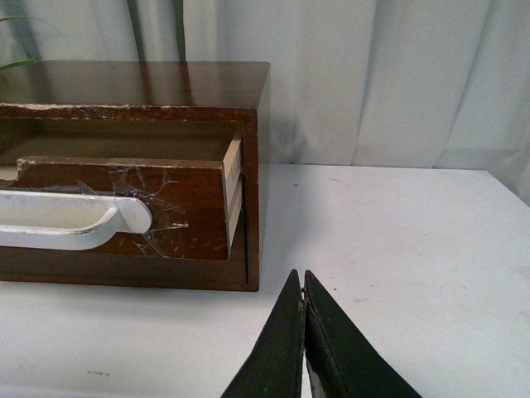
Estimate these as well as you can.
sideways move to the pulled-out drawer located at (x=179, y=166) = left 0.062 m
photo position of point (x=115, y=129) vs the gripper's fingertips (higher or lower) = higher
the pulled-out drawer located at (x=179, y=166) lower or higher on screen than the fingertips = higher
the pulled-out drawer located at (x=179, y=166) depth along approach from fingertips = 0.114 m
